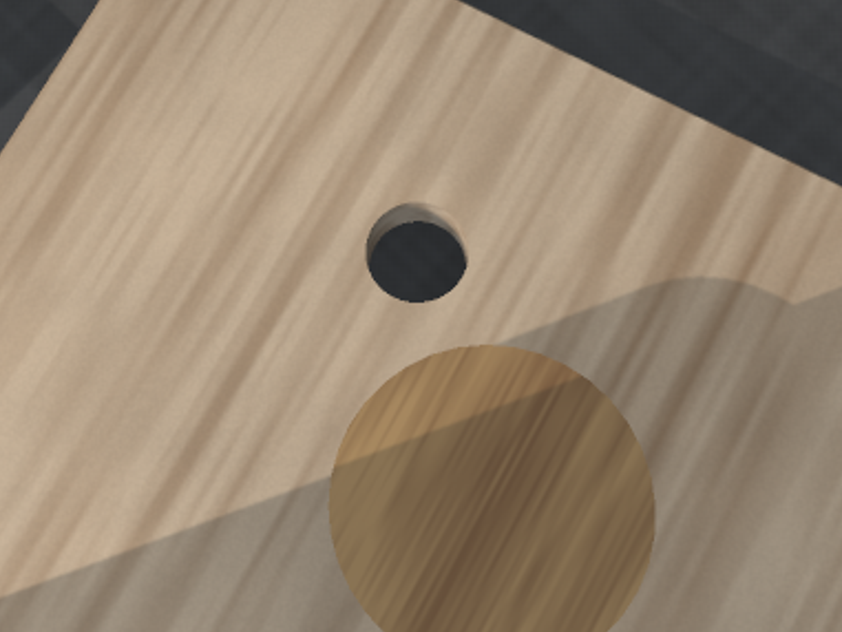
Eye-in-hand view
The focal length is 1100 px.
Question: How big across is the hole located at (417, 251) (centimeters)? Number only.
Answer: 1.9

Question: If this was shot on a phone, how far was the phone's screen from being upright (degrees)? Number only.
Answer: 80

